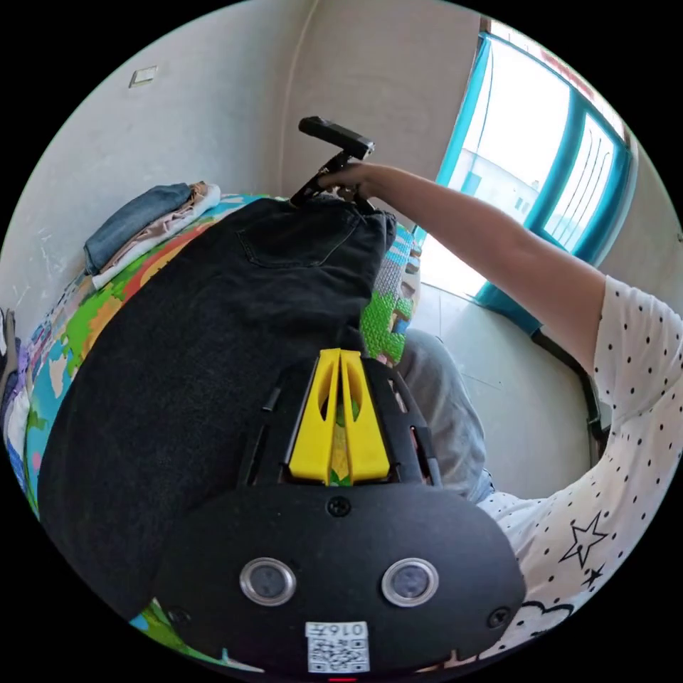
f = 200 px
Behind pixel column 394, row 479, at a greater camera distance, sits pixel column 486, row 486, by 0.27 metres.
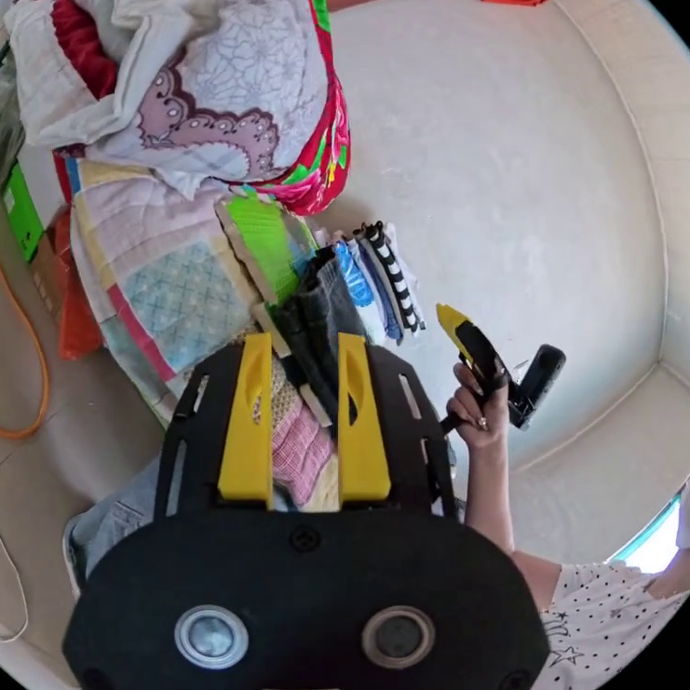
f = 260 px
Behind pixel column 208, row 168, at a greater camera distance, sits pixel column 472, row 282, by 1.25 metres.
